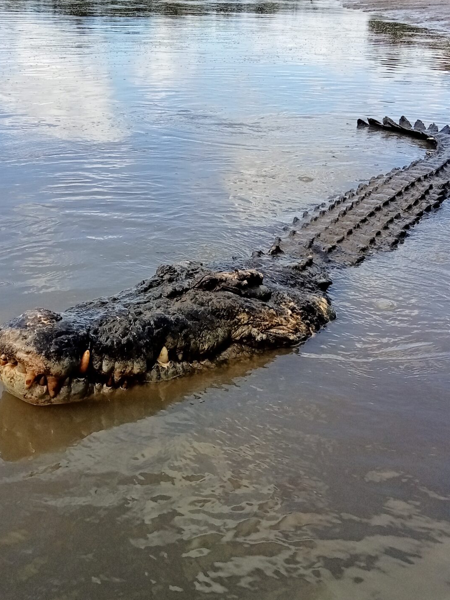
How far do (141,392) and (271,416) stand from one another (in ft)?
2.36

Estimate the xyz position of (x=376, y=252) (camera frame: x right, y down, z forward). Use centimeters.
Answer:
(134, -42, 619)

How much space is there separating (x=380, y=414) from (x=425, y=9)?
4579 centimetres

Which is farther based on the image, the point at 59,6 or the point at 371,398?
the point at 59,6

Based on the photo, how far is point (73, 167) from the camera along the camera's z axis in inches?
312

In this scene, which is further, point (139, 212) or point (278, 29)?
point (278, 29)

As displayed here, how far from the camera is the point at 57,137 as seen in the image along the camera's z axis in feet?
30.3

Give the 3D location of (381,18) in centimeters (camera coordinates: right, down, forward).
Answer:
(938, -1702, 4171)

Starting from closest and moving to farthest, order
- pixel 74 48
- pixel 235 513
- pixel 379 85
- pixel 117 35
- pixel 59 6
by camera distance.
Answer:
pixel 235 513 → pixel 379 85 → pixel 74 48 → pixel 117 35 → pixel 59 6

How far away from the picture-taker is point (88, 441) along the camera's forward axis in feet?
10.6

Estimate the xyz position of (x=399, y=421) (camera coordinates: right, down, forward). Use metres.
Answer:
(0.91, 0.64, 3.65)

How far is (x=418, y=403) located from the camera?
12.6ft

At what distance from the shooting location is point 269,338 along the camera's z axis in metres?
4.37

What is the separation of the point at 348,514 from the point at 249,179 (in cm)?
575

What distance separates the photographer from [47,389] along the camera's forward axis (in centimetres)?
339

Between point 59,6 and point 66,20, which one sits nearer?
point 66,20

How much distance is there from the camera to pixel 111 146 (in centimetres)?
909

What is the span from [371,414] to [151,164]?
5.48m

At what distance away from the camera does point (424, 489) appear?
3136mm

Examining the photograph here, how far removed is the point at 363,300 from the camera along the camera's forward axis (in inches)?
205

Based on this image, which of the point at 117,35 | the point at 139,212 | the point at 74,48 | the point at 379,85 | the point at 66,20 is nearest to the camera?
the point at 139,212

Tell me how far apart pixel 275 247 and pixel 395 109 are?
352 inches

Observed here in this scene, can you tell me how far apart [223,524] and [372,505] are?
676 millimetres
